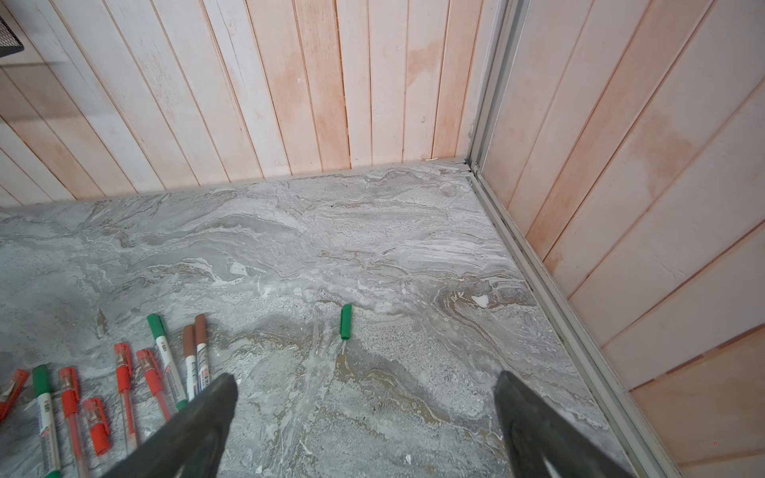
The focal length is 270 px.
Q1. Robot, how far forward along the tool axis is the loose green cap from your fingertips?
A1. It's 19.4 centimeters.

Q2. How much lateral travel brings the tool tip in line with the loose green cap?
A2. 2.0 centimeters to the left to line up with the loose green cap.

